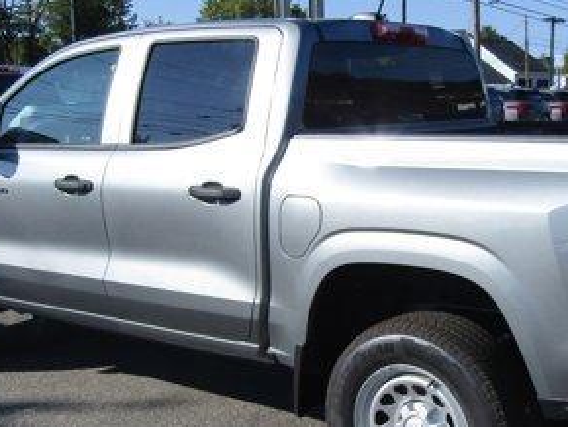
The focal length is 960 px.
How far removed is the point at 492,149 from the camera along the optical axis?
10.8ft

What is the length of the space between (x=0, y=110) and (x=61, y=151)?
2.26 ft

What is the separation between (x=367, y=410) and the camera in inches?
146

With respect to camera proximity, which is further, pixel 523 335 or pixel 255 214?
pixel 255 214

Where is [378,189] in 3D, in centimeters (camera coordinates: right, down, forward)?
(35, -9, 354)

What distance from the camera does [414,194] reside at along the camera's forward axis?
3.45 metres

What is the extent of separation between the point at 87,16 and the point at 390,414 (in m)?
80.4

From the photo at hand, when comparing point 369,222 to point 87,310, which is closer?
point 369,222

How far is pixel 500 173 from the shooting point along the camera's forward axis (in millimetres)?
3249

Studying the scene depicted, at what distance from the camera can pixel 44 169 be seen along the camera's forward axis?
499 centimetres

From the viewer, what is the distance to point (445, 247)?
337 centimetres

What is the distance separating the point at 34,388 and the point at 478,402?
3063mm

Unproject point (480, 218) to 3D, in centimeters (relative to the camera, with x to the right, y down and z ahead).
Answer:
(68, 2, 327)

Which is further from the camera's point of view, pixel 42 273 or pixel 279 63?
pixel 42 273

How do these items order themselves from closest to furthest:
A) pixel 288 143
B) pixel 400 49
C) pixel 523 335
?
pixel 523 335, pixel 288 143, pixel 400 49

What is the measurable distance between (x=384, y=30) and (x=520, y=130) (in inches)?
41.9

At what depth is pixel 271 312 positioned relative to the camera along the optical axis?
4004mm

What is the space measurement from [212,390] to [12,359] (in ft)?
4.99

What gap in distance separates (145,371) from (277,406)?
3.49ft

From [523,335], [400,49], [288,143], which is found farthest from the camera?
[400,49]

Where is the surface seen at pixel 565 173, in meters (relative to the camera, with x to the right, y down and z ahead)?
(0.92, -0.13, 3.09)

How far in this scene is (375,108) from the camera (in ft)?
14.5

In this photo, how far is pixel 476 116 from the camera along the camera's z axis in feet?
16.9
